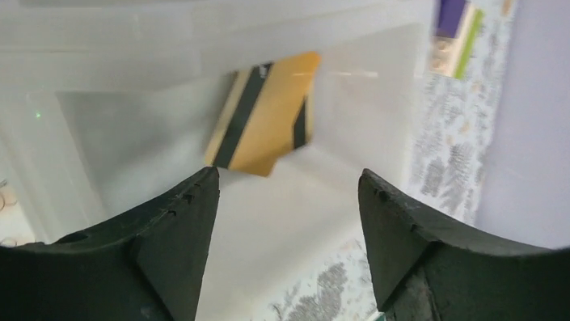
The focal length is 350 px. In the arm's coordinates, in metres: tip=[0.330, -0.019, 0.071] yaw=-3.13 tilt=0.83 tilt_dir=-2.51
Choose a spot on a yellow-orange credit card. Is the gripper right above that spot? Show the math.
Yellow-orange credit card: pixel (264, 128)
Spot straight below the gripper: (208, 128)
Offset right in the image ≈ 0.032 m
Offset up in the image ≈ -0.006 m
Image right, in the arm's axes = (cos(yaw), sin(yaw)) = (cos(-3.13), sin(-3.13)) = (-1.000, -0.012)
Image up, in the arm's axes = (-sin(yaw), cos(yaw)) = (0.012, -1.000)
Move = offset right * image right + offset up * image up = 0.032 * (-1.000, -0.012) + (-0.006) * (0.012, -1.000) = (-0.032, 0.006) m
Target = tip + move = (0.330, -0.019) + (-0.032, 0.006) = (0.298, -0.013) m
Length of the move = sqrt((-0.032)^2 + 0.006^2) = 0.033 m
Lined up (within 0.02 m)? 0.033 >= 0.02, so no
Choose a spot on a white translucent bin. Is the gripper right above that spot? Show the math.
White translucent bin: pixel (99, 145)
Spot straight below the gripper: (208, 128)
Offset right in the image ≈ -0.055 m
Offset up in the image ≈ 0.008 m (as if seen from straight overhead; perspective puts the point's pixel below the landing spot)
Image right, in the arm's axes = (cos(yaw), sin(yaw)) = (cos(-3.13), sin(-3.13)) = (-1.000, -0.012)
Image up, in the arm's axes = (-sin(yaw), cos(yaw)) = (0.012, -1.000)
Move = offset right * image right + offset up * image up = -0.055 * (-1.000, -0.012) + 0.008 * (0.012, -1.000) = (0.055, -0.007) m
Target = tip + move = (0.330, -0.019) + (0.055, -0.007) = (0.385, -0.026) m
Length of the move = sqrt(0.055^2 + (-0.007)^2) = 0.055 m
Lined up (within 0.02 m)? 0.055 >= 0.02, so no
